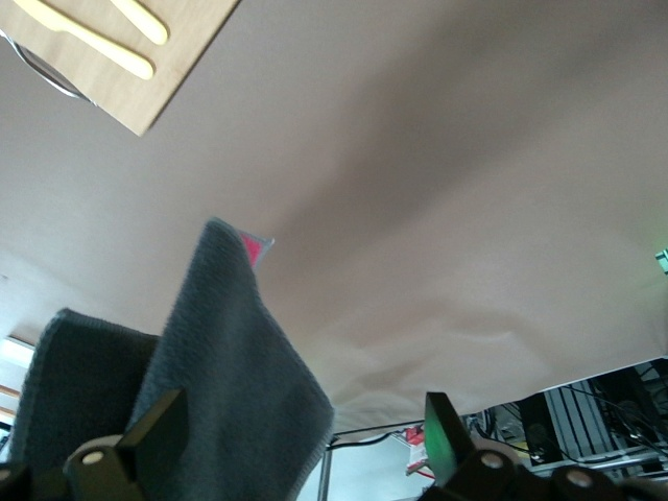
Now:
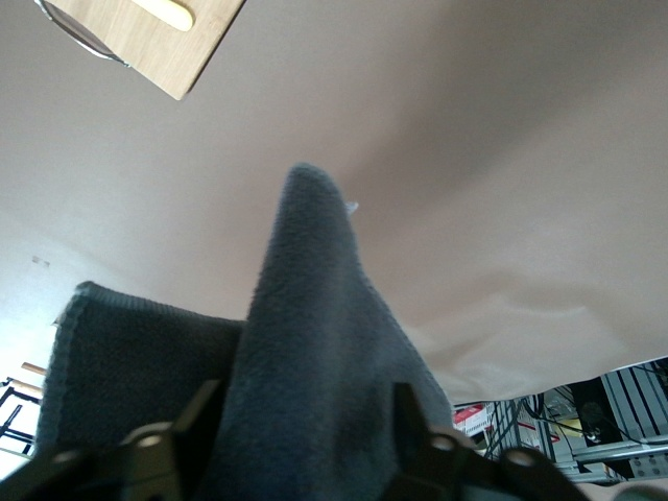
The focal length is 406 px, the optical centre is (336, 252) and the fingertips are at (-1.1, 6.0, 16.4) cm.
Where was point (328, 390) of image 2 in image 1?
[215, 393]
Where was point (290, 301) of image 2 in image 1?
[191, 328]
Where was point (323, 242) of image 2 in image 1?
[222, 283]
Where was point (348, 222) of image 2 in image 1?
[249, 266]
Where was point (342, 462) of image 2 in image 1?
[226, 447]
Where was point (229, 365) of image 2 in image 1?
[145, 373]
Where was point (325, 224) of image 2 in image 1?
[225, 269]
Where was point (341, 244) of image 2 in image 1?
[240, 284]
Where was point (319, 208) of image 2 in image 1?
[223, 256]
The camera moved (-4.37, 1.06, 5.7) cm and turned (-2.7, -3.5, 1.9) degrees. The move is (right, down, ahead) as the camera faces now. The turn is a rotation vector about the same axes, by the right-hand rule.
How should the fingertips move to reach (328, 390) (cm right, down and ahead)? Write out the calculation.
Match in image 1: (215, 393)
Lens distortion: small
Corrected for the turn = (215, 393) rotated by (2.7, 3.5, -1.9) degrees = (247, 373)
Shift in x = 247 - 328 = -81 px
Pixels from centre = 247 - 336 = -89 px
Depth = (focal length · move right - pixels from centre · move ahead) / shift = (406 · (-4.37) - (-89) · 5.7) / (-81) = (-1774.22 - (-507.3)) / (-81) = -1266.92 / (-81) = 15.6 cm
Right of the camera = (x - centre x) · depth / focal length = (328 - 336) · 15.6 / 406 = -0.3 cm
Down from the camera = (y - centre y) · depth / focal length = (390 - 252) · 15.6 / 406 = 5.3 cm
From the fingertips = (right, down, depth) - fingertips = (-0.3, 5.3, 15.6) - (-1.1, 6.0, 16.4) = (0.8, -0.7, -0.8) cm
Between the fingers? yes
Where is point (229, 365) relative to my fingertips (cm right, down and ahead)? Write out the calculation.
Match in image 1: (145, 373)
Lens distortion: small
Corrected for the turn = (145, 373) rotated by (2.7, 3.5, -1.9) degrees = (180, 355)
Shift in x = 180 - 229 = -49 px
Pixels from centre = 180 - 336 = -156 px
Depth = (focal length · move right - pixels from centre · move ahead) / shift = (406 · (-4.37) - (-156) · 5.7) / (-49) = (-1774.22 - (-889.2)) / (-49) = -885.02 / (-49) = 18.1 cm
Right of the camera = (x - centre x) · depth / focal length = (229 - 336) · 18.1 / 406 = -4.8 cm
Down from the camera = (y - centre y) · depth / focal length = (365 - 252) · 18.1 / 406 = 5.0 cm
From the fingertips = (right, down, depth) - fingertips = (-4.8, 5.0, 18.1) - (-1.1, 6.0, 16.4) = (-3.7, -1.0, 1.7) cm
Between the fingers? no
